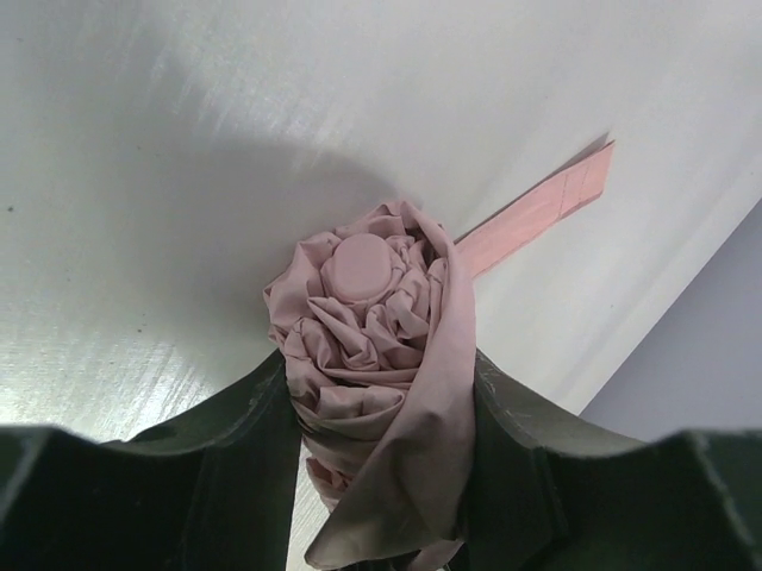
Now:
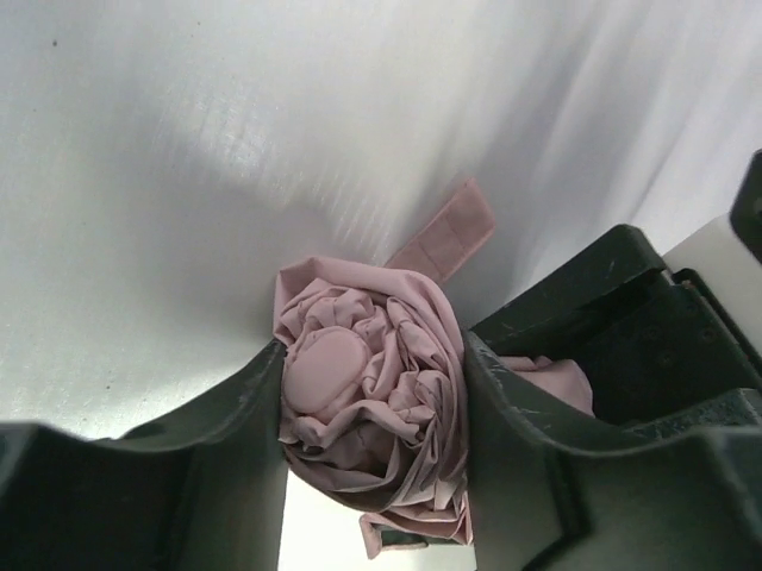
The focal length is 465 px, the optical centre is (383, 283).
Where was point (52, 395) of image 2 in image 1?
[72, 346]
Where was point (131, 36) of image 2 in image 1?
out of view
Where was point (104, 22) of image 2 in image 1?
out of view
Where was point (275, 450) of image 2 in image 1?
on the gripper
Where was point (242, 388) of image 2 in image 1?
on the gripper
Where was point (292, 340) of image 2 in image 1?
moved
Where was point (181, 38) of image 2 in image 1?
out of view
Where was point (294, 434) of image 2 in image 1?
on the gripper
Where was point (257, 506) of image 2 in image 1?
on the gripper
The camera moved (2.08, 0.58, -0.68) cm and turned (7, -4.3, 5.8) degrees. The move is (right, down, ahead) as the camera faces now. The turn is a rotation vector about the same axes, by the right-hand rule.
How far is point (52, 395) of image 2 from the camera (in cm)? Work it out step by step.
Match in image 1: (72, 346)
Lens distortion: small
With the camera's turn undone = (72, 346) rotated by (-7, 4.3, -5.8) degrees = (123, 430)
Shift in x = 123 - 52 = 71 px
Pixels from centre = 123 - 383 = -260 px
Depth = (focal length * move right - pixels from centre * move ahead) / shift = (465 * 2.08 - (-260) * (-0.68)) / 71 = (967.2 - 176.8) / 71 = 790.4 / 71 = 11.1 cm
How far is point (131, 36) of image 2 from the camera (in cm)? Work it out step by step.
Match in image 1: out of view, so can't triangulate
Depth by eye ≈ 9.1 cm
